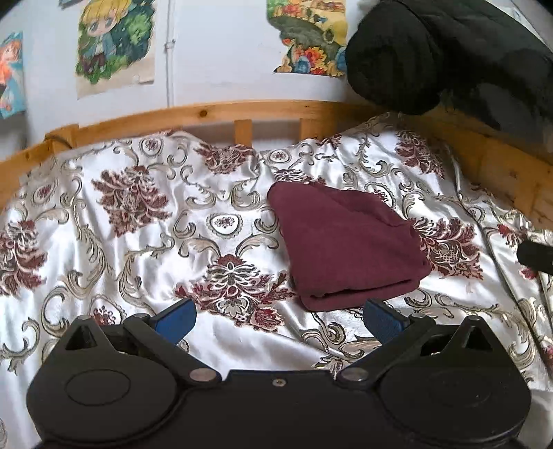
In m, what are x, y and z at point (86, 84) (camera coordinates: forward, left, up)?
(0.481, 0.557, 0.442)

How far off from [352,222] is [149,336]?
1.129 feet

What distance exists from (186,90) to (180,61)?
0.091 metres

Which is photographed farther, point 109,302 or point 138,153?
point 138,153

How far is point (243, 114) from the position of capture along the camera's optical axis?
62.2 cm

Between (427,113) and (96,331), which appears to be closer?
(96,331)

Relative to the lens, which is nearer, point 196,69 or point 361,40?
point 361,40

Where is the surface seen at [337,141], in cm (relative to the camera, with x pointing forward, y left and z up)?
(63.8, -15.1, 25.7)

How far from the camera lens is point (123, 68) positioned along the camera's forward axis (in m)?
0.501

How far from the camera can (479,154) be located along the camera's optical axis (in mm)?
486

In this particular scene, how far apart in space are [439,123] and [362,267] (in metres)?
0.584

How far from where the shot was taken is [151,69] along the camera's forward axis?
1.750 feet

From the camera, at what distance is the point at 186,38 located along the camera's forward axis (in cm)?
51.7

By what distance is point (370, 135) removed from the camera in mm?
610

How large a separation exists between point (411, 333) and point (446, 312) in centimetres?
25.5

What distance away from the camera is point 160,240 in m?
0.383

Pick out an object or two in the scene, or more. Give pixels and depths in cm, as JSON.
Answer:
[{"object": "wooden bed rail", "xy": [207, 114], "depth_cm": 59.8}, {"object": "white satin bedspread", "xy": [138, 242], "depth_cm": 36.6}, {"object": "maroon garment", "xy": [346, 245], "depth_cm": 33.7}]

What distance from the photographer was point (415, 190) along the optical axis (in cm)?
48.5
